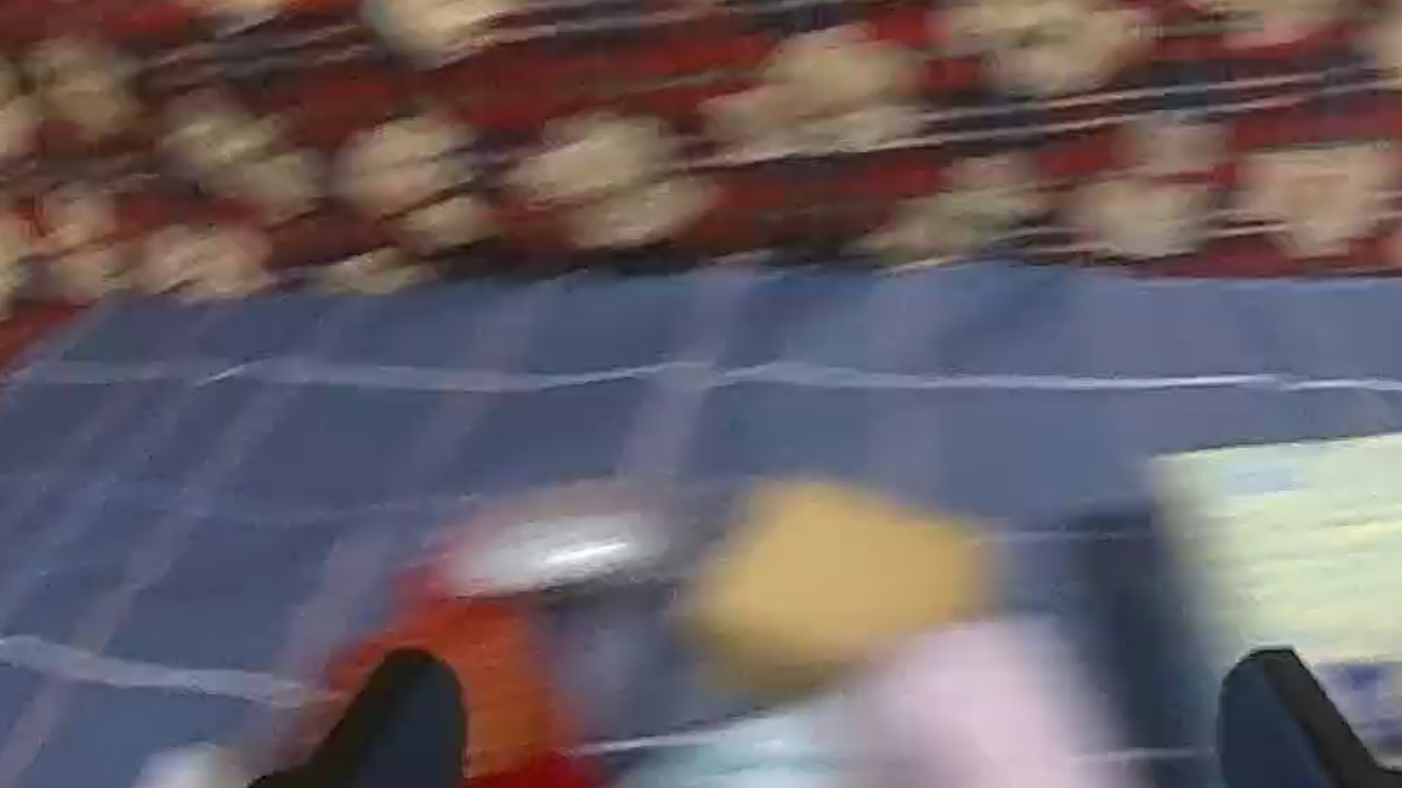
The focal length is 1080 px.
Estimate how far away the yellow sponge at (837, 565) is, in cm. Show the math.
Real span ≈ 7.1 cm
Edges: (693, 633), (941, 517)
Apparent span = sqrt((941 - 693)^2 + (633 - 517)^2) = 274 px
Distance from the camera = focal length * real span / apparent span = 1080 * 7.1 / 274 = 28.0 cm
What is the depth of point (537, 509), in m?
0.28
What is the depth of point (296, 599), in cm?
30.9
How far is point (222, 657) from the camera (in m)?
0.28
